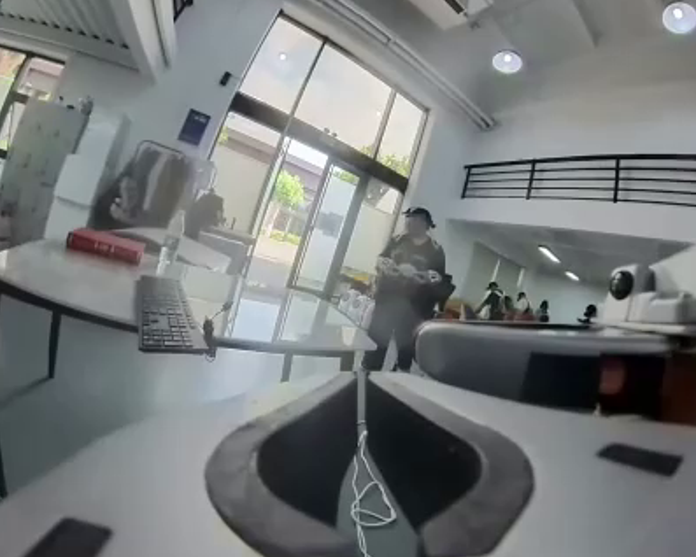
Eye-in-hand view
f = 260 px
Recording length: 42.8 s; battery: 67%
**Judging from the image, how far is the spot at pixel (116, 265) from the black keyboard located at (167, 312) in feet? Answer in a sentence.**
I'd say 1.3 feet.

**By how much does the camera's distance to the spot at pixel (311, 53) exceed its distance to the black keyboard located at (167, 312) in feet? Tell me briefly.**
Estimated 10.0 feet.

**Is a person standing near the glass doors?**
Yes, a person in dark clothes is standing near the doors.

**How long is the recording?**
42.8 s

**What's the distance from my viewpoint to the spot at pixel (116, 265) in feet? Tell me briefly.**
Maybe 2.4 feet.

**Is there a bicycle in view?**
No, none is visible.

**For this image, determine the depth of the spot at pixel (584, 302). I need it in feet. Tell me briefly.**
Depth: 16.0 feet.

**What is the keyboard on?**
The keyboard is on the shiny white table.

